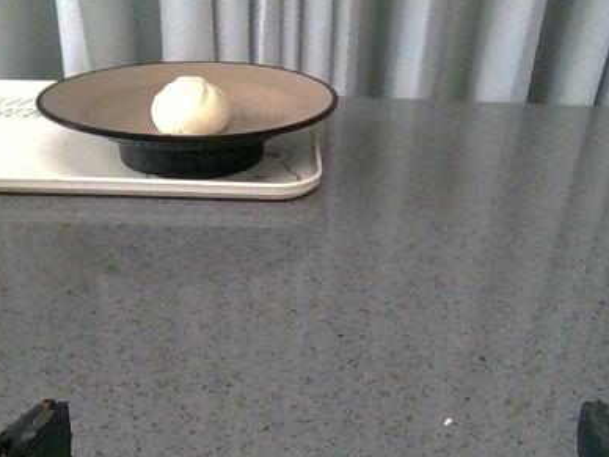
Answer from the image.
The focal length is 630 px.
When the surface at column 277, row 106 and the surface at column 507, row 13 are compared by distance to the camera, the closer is the surface at column 277, row 106.
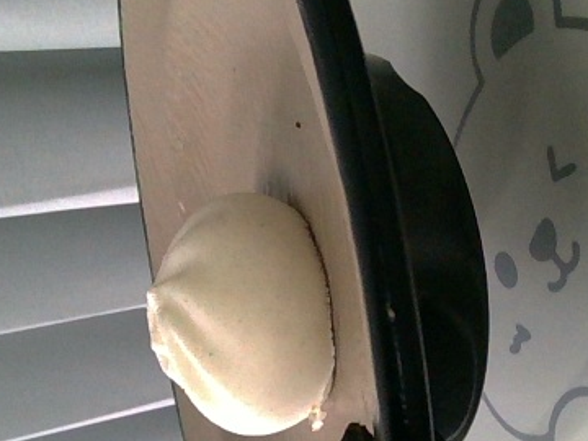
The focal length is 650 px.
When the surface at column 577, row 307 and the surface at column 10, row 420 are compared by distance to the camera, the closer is the surface at column 577, row 307.
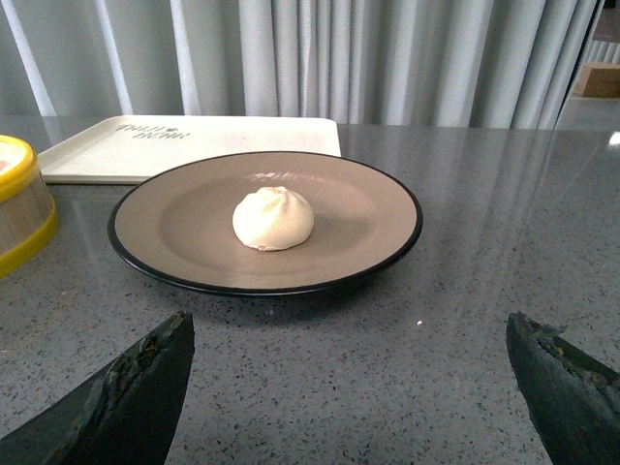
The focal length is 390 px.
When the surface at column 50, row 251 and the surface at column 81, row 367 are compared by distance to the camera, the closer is the surface at column 81, row 367.
